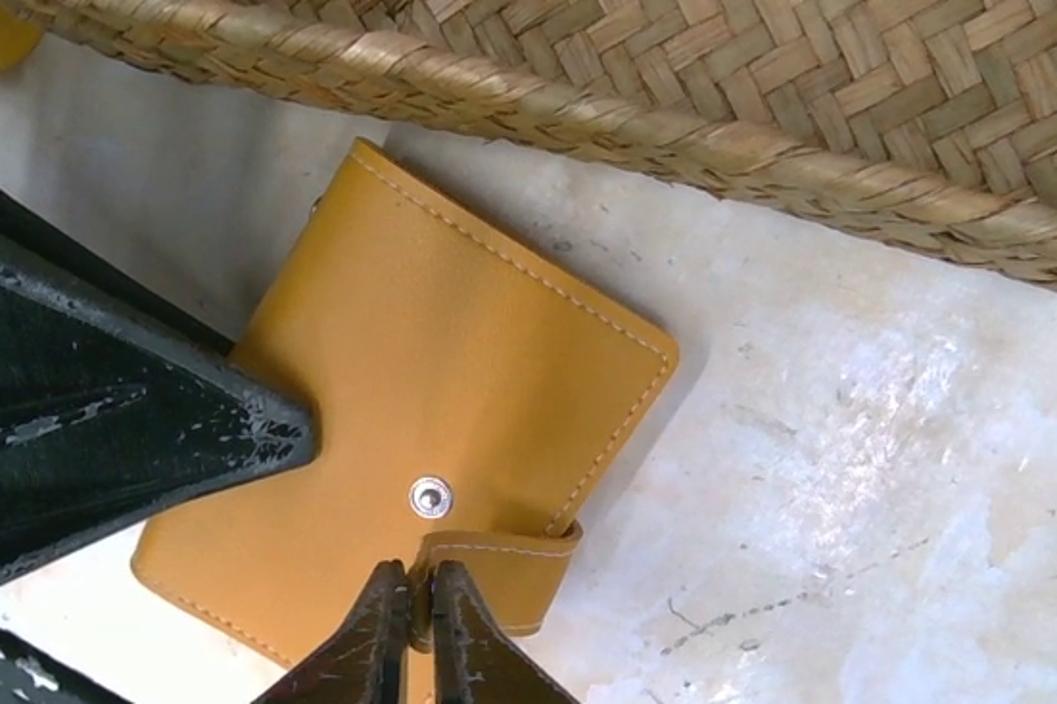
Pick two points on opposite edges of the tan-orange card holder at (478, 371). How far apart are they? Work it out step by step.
Real span ≈ 7.9 cm
Edges: (235, 353), (576, 545)
Span in pixels = √((576 − 235)² + (545 − 353)²) = 391 px
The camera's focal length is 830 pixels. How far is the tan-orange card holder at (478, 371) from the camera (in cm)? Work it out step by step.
Depth = focal length × real span / span in pixels = 830 × 7.9 / 391 = 16.8 cm
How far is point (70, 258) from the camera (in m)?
0.152
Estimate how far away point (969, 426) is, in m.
0.155
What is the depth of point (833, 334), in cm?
15.7
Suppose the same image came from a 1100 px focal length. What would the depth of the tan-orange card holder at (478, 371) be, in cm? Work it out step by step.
Depth = focal length × real span / span in pixels = 1100 × 7.9 / 391 = 22.2 cm
